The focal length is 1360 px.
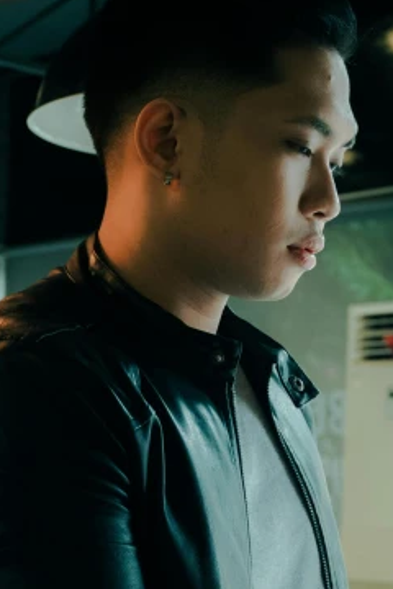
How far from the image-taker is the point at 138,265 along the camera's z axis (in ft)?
4.09

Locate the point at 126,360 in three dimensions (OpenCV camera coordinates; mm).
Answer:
(-58, 55, 1139)

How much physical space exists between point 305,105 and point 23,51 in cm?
719

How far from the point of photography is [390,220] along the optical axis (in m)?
6.57

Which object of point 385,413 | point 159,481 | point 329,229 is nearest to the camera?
point 159,481

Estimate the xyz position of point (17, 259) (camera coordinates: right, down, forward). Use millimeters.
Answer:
(-1094, -211, 8403)

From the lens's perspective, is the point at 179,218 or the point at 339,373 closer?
the point at 179,218

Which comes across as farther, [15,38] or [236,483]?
[15,38]

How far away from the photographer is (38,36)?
787 centimetres

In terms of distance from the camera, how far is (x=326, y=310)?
22.1ft

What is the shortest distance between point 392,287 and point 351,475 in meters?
1.13

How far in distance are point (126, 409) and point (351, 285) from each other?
5.68 meters

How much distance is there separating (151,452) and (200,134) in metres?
0.29

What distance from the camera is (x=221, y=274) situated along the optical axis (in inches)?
47.9

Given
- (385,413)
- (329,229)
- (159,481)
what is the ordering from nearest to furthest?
(159,481), (385,413), (329,229)

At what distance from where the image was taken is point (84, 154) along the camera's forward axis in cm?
795

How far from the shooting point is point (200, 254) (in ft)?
3.99

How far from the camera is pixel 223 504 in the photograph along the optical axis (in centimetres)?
113

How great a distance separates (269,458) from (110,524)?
332 millimetres

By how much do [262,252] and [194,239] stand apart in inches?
2.5

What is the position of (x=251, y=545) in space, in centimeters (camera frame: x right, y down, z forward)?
(5, 22, 118)

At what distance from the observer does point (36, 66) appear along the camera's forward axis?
22.8 ft

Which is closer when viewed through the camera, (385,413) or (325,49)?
(325,49)
